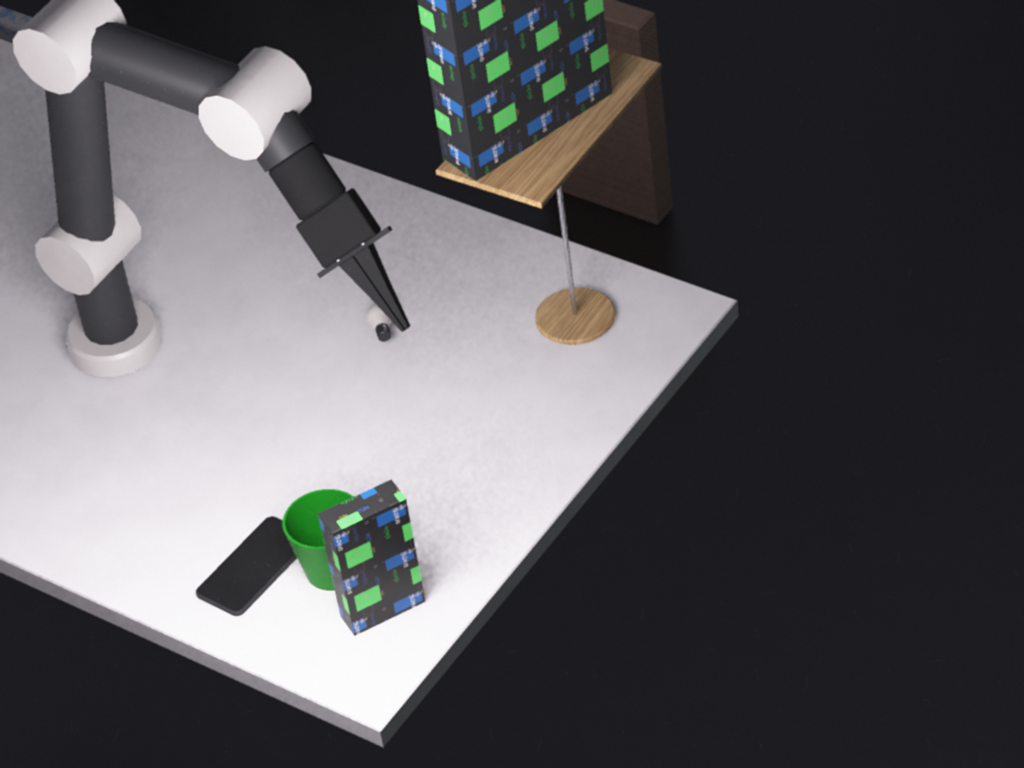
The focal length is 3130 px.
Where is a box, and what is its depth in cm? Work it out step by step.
Pixel: (372, 557)
Edge pixels: (330, 566), (415, 548)
Span in pixels = sqrt((415 - 330)^2 + (566 - 548)^2) = 87 px
True span ≈ 9.7 cm
Depth = focal length * true span / span in pixels = 3130 * 9.7 / 87 = 349.0 cm
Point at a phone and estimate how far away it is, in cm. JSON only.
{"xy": [249, 569], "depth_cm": 353.9}
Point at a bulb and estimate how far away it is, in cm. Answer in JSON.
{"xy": [378, 322], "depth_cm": 378.6}
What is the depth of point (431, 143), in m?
5.476
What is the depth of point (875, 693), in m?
4.486
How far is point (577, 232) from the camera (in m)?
5.267
